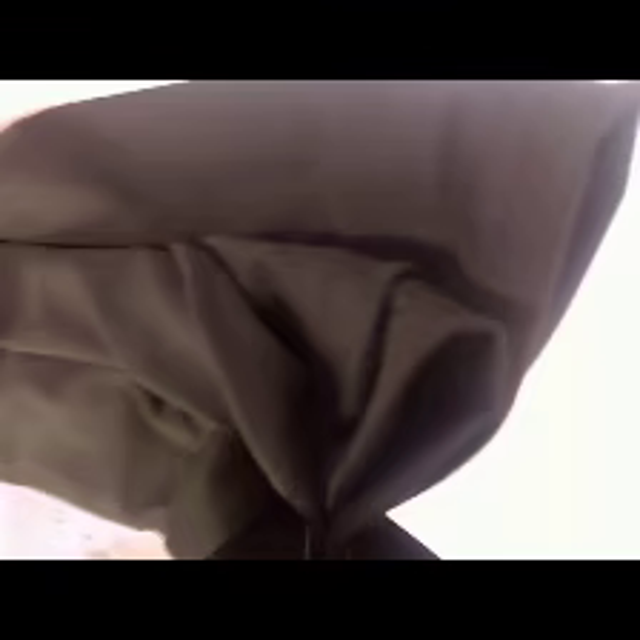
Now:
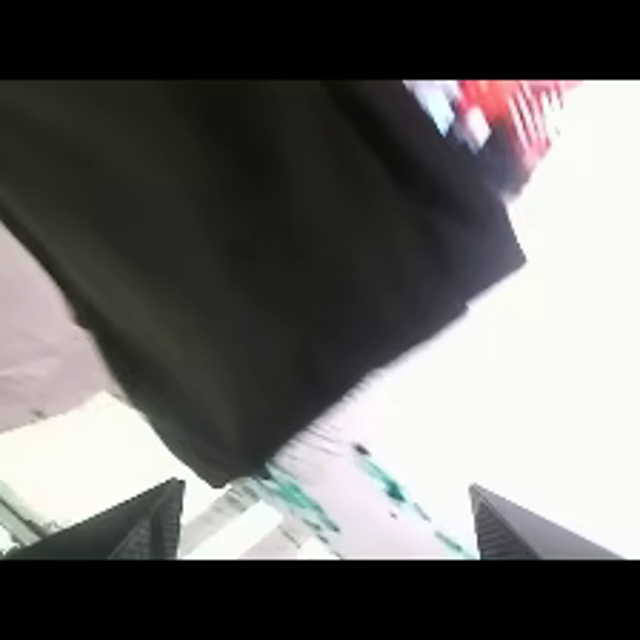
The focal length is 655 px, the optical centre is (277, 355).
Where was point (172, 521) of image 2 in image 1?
on the gripper
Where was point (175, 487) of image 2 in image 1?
on the gripper
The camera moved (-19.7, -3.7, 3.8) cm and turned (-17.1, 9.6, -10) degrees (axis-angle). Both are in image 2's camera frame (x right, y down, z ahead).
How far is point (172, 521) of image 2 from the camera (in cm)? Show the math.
Match in image 1: it moves with the camera, so can't triangulate
Depth by eye: about 15.6 cm
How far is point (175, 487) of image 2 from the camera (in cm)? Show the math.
Match in image 1: it moves with the camera, so can't triangulate
Depth by eye: about 16.1 cm
